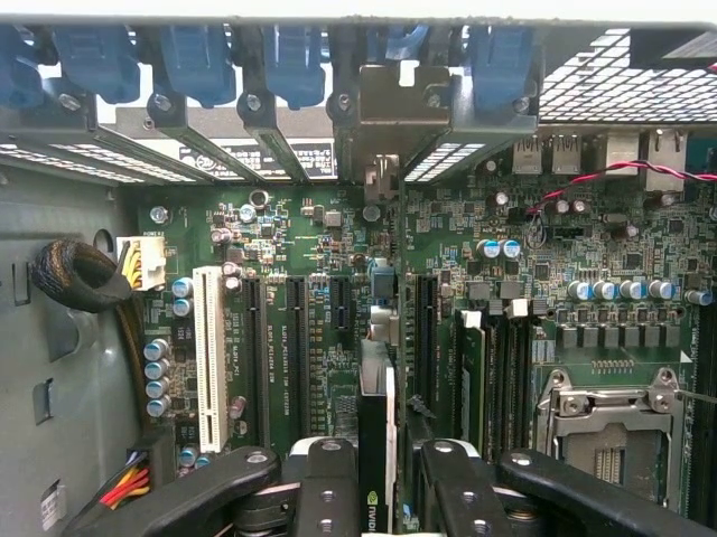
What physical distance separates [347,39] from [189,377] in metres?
0.177

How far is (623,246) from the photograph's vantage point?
215 mm

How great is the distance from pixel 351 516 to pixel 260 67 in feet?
0.294

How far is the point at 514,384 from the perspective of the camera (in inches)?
8.57

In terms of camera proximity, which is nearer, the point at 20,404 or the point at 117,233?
the point at 20,404

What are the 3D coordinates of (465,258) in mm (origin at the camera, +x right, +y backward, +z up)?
(52, -213, 7)

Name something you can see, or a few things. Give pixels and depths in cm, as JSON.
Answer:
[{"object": "green motherboard", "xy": [314, 280], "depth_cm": 21.2}]

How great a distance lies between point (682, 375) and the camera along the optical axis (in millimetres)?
222

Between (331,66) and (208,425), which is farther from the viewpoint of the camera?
(208,425)

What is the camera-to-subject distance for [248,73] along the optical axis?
3.65 inches

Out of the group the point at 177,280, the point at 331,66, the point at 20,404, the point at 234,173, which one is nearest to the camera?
the point at 331,66

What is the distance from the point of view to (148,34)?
0.086 m

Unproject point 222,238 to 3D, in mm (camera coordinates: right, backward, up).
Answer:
(-61, -200, 16)

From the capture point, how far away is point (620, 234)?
0.209 meters

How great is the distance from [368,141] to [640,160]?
0.140 meters

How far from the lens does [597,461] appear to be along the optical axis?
0.727 feet

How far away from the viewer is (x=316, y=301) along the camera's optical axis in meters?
0.213

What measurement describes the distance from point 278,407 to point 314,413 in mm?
18
